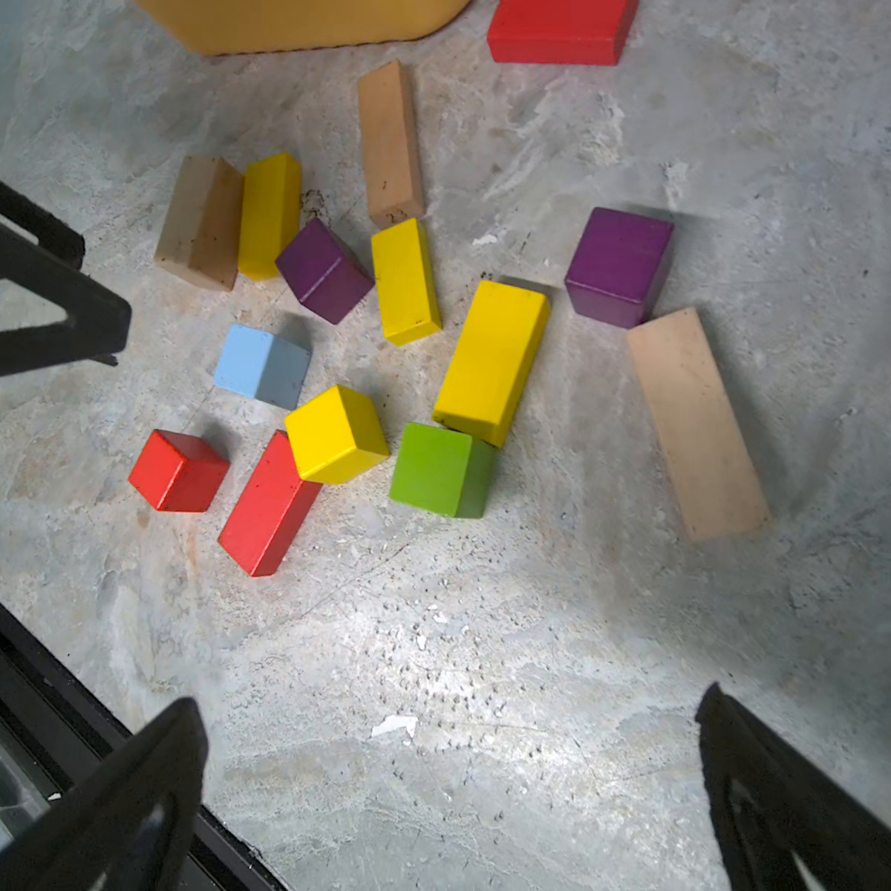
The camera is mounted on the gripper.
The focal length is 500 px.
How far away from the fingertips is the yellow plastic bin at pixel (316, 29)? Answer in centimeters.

32.0 cm

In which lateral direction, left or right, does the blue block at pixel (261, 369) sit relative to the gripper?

left

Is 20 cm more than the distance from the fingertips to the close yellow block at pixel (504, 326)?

yes

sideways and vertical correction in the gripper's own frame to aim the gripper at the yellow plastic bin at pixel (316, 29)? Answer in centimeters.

left: 7.0 cm, up: 15.3 cm

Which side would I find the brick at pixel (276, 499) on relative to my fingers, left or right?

left

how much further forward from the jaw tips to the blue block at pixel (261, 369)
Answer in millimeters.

158 mm

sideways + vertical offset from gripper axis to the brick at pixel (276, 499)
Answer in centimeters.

left: 7.8 cm, down: 4.0 cm

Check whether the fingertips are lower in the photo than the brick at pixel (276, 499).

yes

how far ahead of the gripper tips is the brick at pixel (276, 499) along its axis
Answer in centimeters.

13.5 cm

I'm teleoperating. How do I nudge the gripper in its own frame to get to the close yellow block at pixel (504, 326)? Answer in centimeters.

right: 2.5 cm, up: 3.5 cm, forward: 14.3 cm

